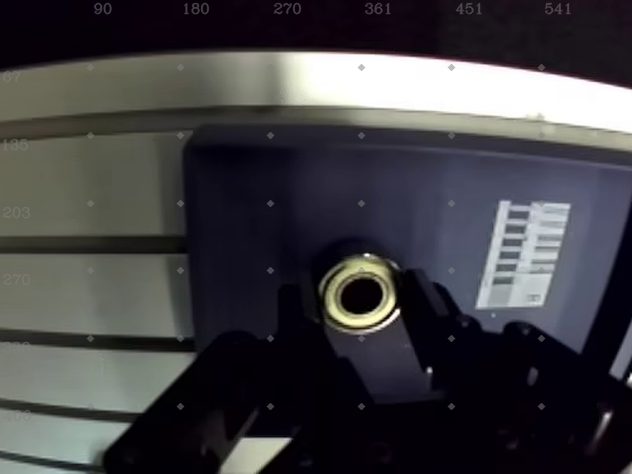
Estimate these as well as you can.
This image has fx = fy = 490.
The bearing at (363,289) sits 7.1in from the camera.
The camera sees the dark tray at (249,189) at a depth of 6.7in.
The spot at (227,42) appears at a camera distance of 6.1in.
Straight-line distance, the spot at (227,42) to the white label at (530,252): 5.8in.
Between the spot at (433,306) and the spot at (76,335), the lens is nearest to the spot at (433,306).
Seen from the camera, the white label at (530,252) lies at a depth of 7.6in.
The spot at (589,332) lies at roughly 8.5in from the camera.
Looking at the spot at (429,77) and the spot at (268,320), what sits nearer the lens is the spot at (429,77).
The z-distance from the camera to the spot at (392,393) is 8.6in.
